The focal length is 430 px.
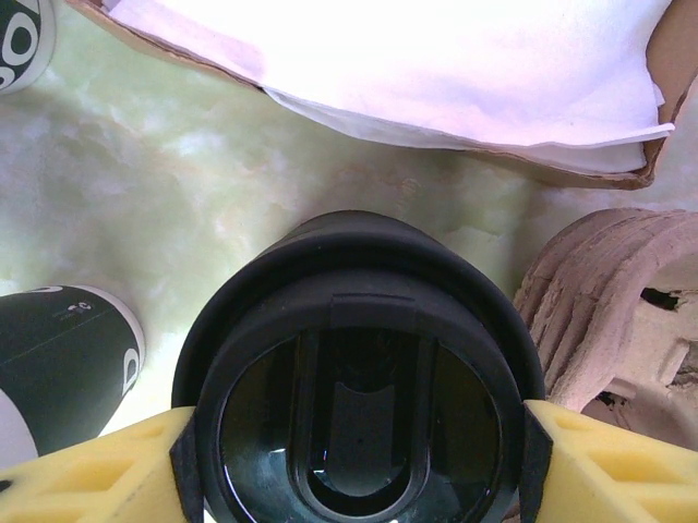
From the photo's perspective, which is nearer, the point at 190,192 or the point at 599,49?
the point at 599,49

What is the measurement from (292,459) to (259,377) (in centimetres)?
1.8

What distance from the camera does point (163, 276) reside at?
8.01 inches

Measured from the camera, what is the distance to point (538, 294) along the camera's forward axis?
0.517ft

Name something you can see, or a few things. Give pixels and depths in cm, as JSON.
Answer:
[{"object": "top lid", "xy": [354, 361], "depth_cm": 8.6}]

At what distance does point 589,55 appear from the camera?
0.164 m

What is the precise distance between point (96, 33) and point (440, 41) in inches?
5.75

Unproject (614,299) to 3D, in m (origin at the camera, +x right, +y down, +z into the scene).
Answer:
(0.076, 0.011, 0.122)

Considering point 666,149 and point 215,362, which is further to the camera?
point 666,149

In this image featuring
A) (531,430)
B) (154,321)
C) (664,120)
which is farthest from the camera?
(154,321)

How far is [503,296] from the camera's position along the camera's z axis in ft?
0.313

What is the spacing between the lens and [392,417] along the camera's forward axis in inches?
3.42

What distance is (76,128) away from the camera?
0.618ft

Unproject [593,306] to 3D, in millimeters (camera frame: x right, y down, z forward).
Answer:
(74, 14, 128)

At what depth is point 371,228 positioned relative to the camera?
0.097m

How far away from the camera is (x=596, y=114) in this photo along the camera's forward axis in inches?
6.22

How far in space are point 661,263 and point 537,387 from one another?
61mm

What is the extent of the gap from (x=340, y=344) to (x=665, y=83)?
16.2 centimetres
